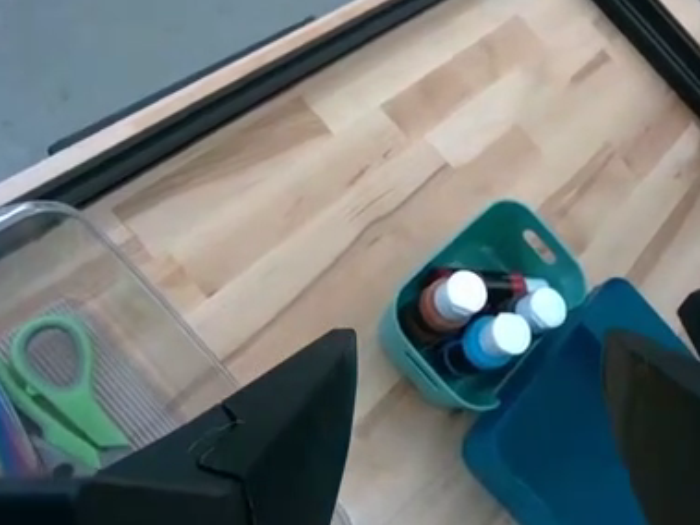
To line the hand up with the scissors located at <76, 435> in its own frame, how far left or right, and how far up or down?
left by 21.0 centimeters, down by 16.0 centimeters
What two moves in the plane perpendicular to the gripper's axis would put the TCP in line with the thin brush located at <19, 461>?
left by 22.8 centimeters, down by 16.0 centimeters
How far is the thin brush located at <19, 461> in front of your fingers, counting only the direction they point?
16.0 centimeters
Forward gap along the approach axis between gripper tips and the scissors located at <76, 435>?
18.2 centimeters
